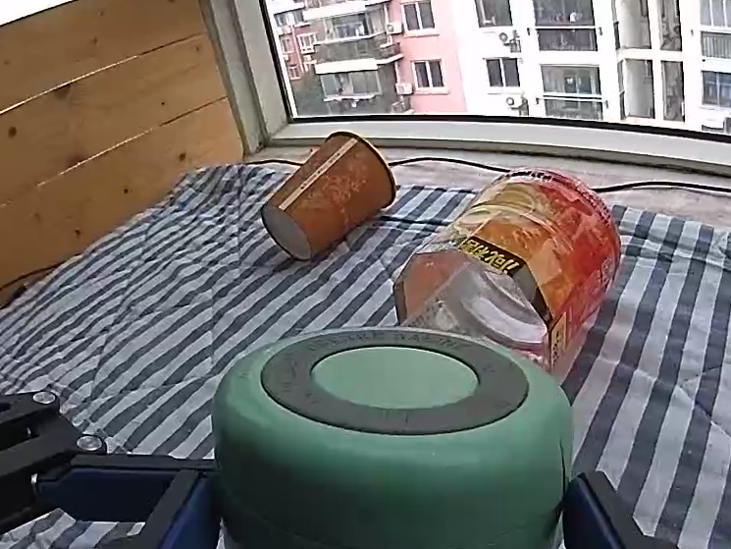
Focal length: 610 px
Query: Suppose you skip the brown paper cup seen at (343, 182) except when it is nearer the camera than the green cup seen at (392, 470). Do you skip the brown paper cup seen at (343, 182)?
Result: yes
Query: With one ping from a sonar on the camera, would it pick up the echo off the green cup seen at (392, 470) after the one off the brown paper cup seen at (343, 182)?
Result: no
